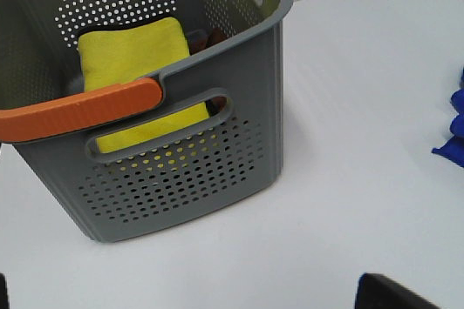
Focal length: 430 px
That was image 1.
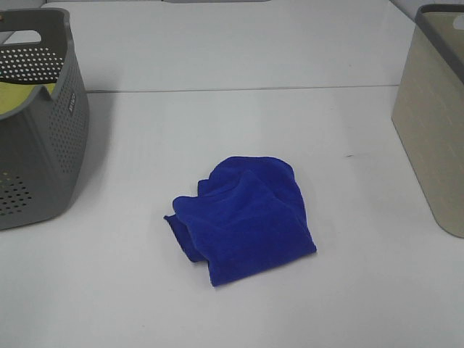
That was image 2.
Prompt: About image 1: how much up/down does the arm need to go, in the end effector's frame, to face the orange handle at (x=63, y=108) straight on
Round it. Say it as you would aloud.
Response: two centimetres up

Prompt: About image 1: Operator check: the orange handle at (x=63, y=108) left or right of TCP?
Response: left

